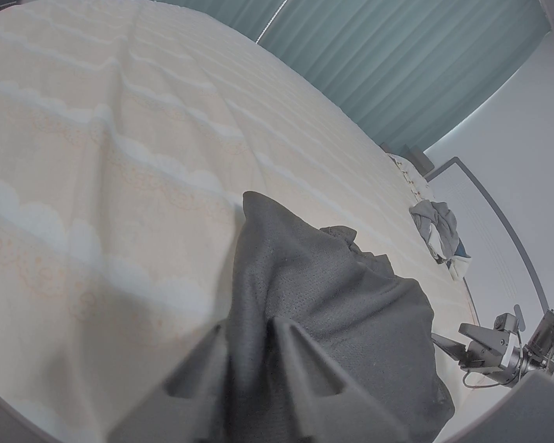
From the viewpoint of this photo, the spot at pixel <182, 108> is 0.15 m away.
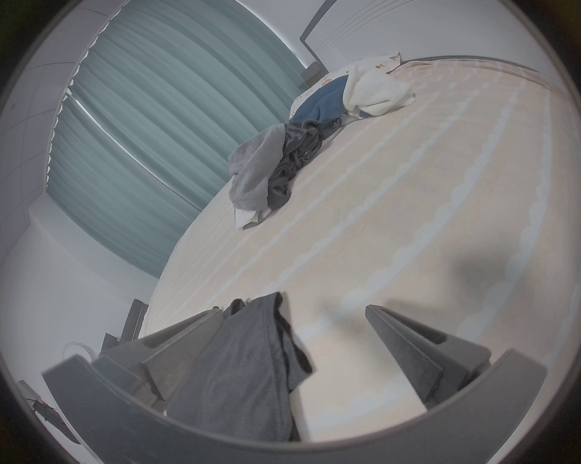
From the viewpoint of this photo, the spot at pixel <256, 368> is 0.12 m away.
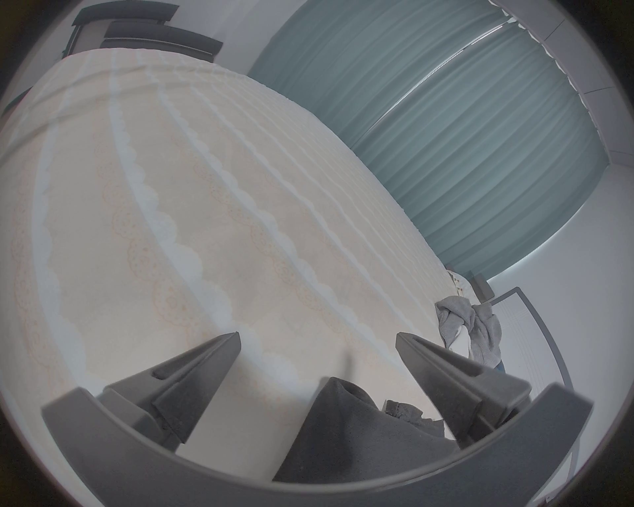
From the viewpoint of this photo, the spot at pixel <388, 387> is 0.13 m away.
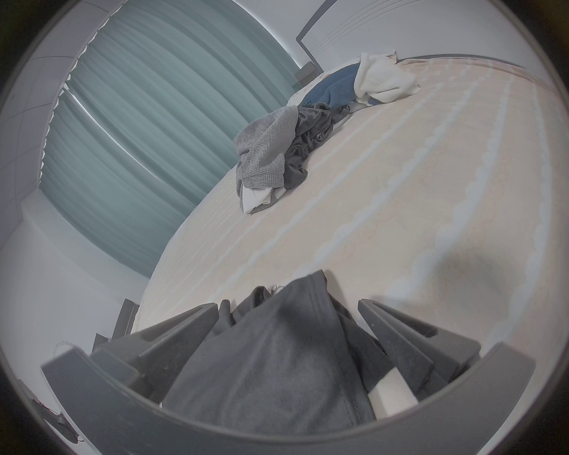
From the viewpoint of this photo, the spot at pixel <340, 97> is 0.28 m away.
